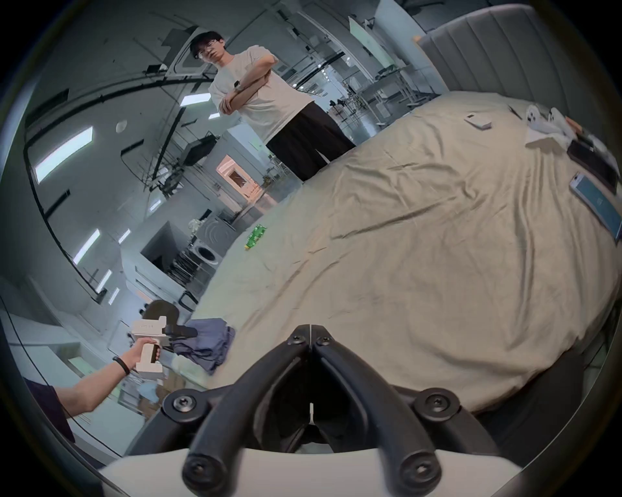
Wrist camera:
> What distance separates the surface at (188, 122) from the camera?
4943 millimeters from the camera.
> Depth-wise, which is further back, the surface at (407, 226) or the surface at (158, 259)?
The surface at (158, 259) is further away.
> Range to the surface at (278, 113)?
About 776 millimeters.
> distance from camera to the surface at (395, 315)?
I'd say 241 millimeters.
